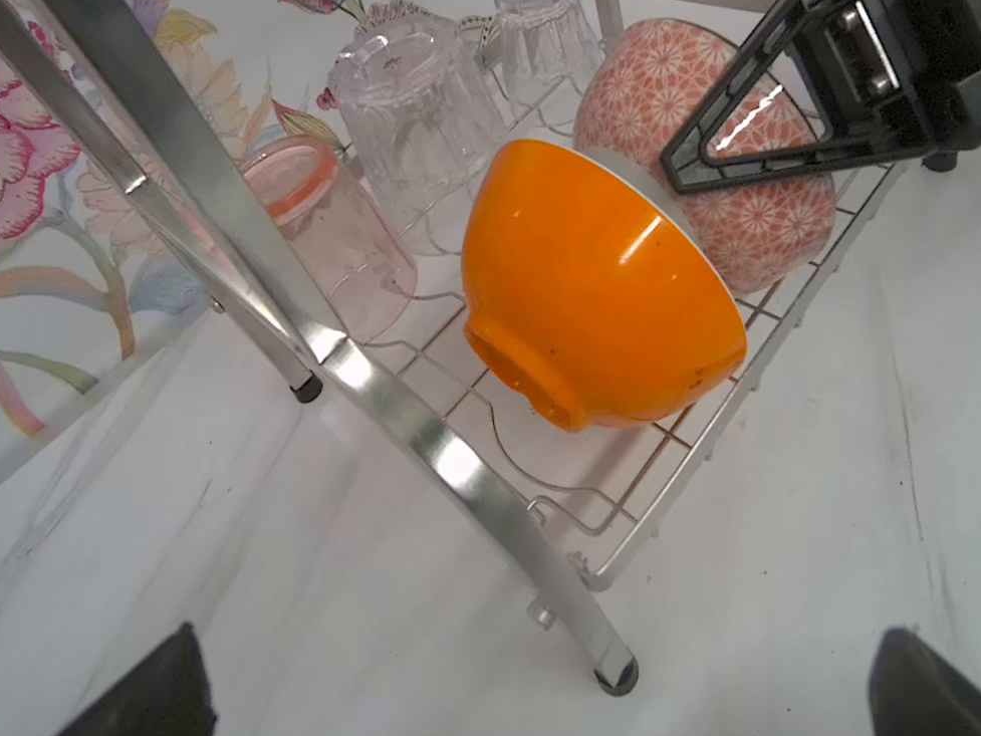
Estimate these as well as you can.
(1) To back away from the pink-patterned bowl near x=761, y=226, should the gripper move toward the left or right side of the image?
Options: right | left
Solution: left
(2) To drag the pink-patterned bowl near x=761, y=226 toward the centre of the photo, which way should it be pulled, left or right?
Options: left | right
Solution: left
